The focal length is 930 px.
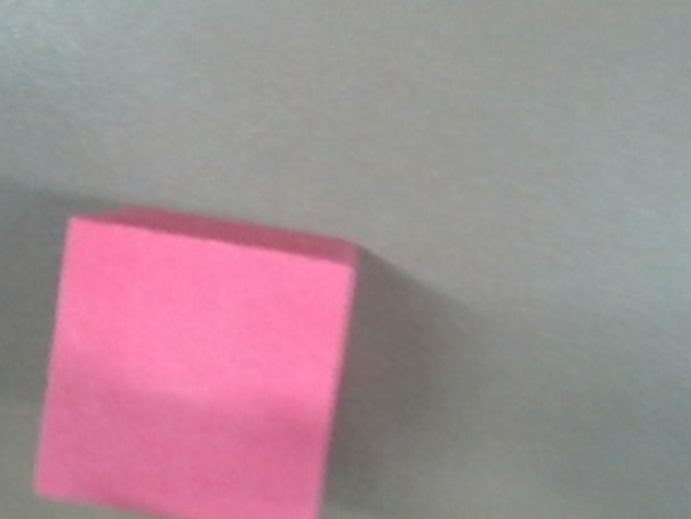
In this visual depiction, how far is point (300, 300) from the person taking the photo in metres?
0.187

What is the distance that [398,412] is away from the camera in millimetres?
250

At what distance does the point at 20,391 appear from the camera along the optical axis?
250mm

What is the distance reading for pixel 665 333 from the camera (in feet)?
0.813

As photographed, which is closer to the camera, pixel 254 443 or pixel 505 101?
pixel 254 443

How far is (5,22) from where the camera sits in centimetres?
24.1

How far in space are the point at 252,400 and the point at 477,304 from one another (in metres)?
0.081

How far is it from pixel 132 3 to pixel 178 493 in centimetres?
12.9

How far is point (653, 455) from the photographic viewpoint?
25.0 centimetres

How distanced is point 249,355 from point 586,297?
0.102m

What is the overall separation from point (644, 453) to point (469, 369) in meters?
0.051

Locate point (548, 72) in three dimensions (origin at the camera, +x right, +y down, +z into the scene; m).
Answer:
(0.052, -0.048, 0.242)

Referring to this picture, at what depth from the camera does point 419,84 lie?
24.3cm

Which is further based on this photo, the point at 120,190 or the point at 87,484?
the point at 120,190

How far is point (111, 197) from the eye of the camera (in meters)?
0.245

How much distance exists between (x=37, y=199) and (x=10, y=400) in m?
0.056

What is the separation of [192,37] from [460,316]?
102 mm

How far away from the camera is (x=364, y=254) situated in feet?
0.808

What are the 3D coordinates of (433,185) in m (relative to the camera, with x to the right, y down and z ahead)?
(0.023, -0.020, 0.245)

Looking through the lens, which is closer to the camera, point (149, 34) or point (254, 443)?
point (254, 443)

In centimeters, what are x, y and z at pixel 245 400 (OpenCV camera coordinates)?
(-2.1, 2.8, 18.8)
